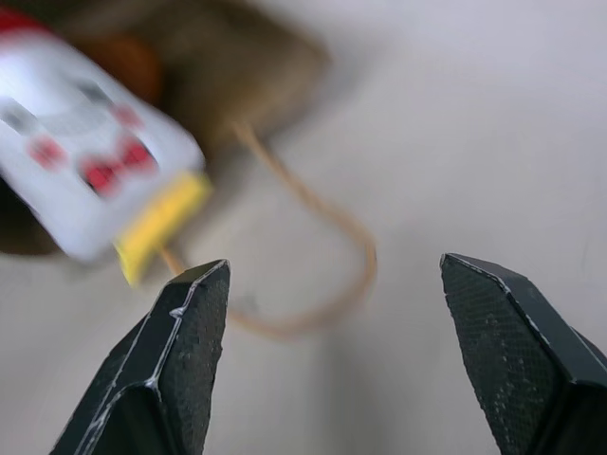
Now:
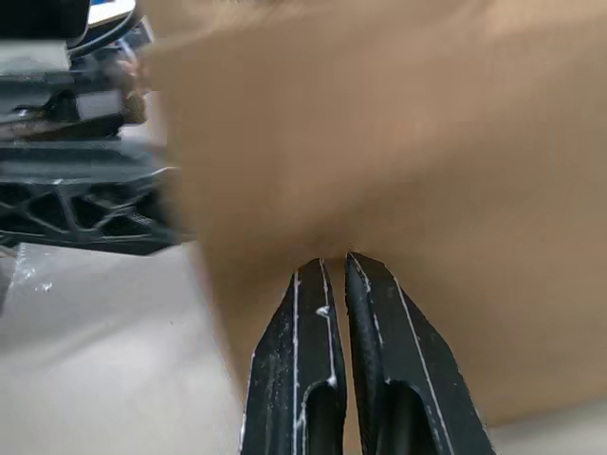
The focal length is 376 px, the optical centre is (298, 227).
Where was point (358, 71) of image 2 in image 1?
out of view
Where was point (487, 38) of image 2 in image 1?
out of view
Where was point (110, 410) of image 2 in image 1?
out of view
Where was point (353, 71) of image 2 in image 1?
out of view
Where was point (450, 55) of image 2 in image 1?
out of view
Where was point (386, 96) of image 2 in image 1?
out of view
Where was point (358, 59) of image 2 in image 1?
out of view
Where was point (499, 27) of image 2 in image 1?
out of view
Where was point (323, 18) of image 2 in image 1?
out of view
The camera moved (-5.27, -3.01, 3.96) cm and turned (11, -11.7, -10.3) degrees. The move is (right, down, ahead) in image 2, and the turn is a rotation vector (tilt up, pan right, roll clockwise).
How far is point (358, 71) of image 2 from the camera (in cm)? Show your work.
In image 1: out of view, so can't triangulate
Depth by eye ≈ 7.6 cm
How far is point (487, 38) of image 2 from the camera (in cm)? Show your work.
In image 1: out of view, so can't triangulate
Depth by eye ≈ 7.7 cm
